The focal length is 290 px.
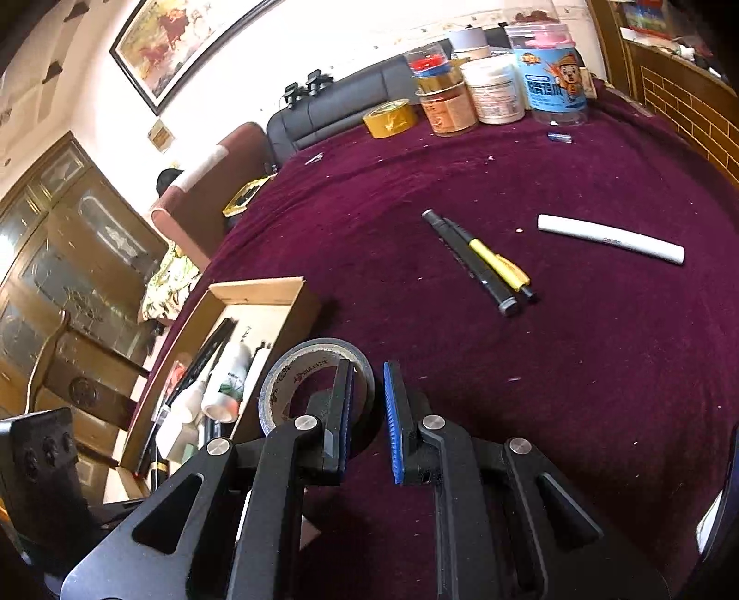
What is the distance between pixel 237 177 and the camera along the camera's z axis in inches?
57.73

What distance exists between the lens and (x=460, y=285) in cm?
22.3

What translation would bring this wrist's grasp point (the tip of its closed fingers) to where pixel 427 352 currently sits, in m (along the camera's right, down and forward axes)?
(0.043, -0.002, 0.073)

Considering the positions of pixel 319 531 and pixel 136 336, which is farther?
pixel 136 336

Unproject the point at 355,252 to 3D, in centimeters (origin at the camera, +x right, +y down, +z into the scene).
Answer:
(-1.3, -5.8, 31.4)

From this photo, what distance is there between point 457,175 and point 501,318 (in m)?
0.214

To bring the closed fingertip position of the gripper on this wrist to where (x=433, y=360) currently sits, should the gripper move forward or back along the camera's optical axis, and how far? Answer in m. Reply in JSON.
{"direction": "forward", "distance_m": 0.067}

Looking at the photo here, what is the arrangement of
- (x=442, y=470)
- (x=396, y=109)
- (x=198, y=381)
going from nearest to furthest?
1. (x=442, y=470)
2. (x=198, y=381)
3. (x=396, y=109)

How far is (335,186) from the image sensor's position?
458 millimetres

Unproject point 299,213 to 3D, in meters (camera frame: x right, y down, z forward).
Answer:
(-0.113, -0.154, 0.455)

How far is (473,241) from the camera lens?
0.751 ft

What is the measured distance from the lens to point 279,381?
5.17 inches

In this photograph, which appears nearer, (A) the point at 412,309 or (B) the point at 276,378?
(B) the point at 276,378

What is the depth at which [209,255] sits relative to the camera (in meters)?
1.337

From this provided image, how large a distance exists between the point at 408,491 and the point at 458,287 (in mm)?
158

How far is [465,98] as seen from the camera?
0.340 metres

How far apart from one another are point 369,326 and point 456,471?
0.186 m

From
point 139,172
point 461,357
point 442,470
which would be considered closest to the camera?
point 442,470

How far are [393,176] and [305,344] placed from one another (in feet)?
1.082

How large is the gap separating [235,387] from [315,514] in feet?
0.416

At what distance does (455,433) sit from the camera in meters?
0.074

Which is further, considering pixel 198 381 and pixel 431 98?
pixel 431 98

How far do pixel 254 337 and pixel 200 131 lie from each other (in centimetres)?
229.2

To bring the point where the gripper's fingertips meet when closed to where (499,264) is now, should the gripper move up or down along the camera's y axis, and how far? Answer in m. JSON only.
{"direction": "up", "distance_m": 0.068}

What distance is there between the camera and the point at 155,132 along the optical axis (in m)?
1.636

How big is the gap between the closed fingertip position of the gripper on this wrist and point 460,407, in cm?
7.6

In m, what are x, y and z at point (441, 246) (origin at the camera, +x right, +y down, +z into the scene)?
(0.070, -0.055, 0.259)
